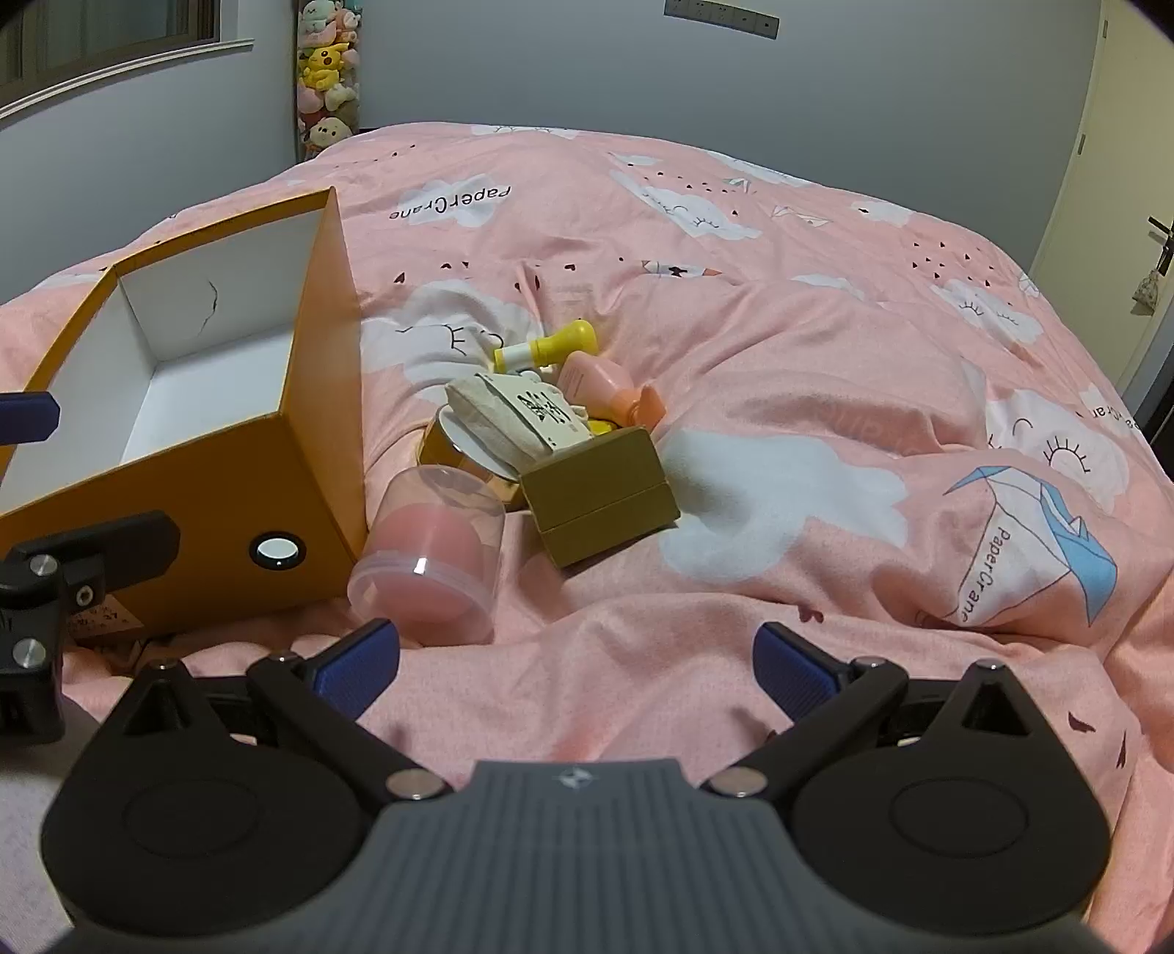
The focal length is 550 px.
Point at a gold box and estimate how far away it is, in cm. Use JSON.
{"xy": [599, 492], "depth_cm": 22.2}
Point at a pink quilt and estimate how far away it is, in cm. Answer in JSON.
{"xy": [808, 353], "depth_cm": 34.2}
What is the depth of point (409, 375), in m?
0.348
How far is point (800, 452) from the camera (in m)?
0.241
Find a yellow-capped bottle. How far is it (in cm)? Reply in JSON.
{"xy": [547, 349], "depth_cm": 41.3}
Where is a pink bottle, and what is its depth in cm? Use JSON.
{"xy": [602, 382], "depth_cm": 37.3}
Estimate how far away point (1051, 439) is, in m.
0.344
